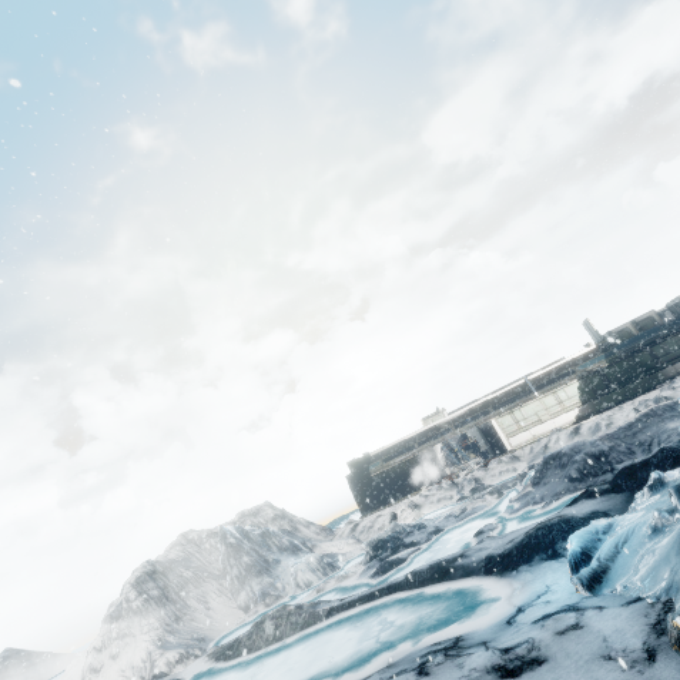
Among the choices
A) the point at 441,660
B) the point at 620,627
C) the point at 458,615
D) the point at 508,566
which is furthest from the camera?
the point at 508,566

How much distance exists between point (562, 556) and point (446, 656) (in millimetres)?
5256

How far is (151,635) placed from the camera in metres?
24.3

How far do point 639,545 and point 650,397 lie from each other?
2785cm

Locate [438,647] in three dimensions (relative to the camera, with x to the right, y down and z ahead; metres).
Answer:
(2.26, 7.38, 11.70)

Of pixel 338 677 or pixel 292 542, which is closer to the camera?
pixel 338 677

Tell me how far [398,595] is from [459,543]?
5.84m

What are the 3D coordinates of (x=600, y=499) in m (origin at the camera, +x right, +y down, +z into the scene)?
(8.51, 5.26, 16.47)

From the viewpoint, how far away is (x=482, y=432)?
131 feet

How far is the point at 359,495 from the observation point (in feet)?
140

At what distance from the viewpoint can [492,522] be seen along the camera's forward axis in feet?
75.0

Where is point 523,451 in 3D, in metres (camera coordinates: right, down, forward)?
(13.99, 8.56, 37.73)

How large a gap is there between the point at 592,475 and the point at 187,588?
24043 millimetres

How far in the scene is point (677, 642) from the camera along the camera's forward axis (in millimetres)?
7741

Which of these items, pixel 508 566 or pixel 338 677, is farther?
pixel 508 566

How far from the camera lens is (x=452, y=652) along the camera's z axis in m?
10.6

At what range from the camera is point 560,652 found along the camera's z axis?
29.4 ft

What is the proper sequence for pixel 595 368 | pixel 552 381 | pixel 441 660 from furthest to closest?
pixel 552 381 → pixel 595 368 → pixel 441 660

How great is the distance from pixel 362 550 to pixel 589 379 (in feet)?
71.2

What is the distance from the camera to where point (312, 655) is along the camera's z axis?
16.7 m

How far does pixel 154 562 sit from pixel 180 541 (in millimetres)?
4918

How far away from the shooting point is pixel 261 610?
26.7m

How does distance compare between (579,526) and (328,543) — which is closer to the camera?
(579,526)
